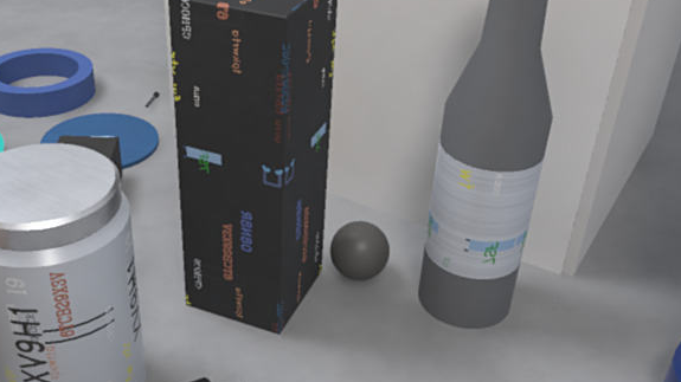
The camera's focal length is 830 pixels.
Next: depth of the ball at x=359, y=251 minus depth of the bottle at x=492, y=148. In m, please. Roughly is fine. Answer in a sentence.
The range offset of the ball at x=359, y=251 beyond the bottle at x=492, y=148 is 0.08m.
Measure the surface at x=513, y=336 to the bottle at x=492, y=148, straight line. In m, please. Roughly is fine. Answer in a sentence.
The bottle at x=492, y=148 lies at a distance from the surface at x=513, y=336 of about 0.13m.
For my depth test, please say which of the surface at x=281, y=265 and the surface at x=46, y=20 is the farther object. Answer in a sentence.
In terms of distance to the camera, between the surface at x=281, y=265 and the surface at x=46, y=20 the larger belongs to the surface at x=46, y=20.
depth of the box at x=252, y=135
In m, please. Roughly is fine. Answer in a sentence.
By my estimate, the box at x=252, y=135 is 0.44m from the camera.
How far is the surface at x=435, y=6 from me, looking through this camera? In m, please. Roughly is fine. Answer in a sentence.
The camera's distance to the surface at x=435, y=6 comes out to 0.53m.
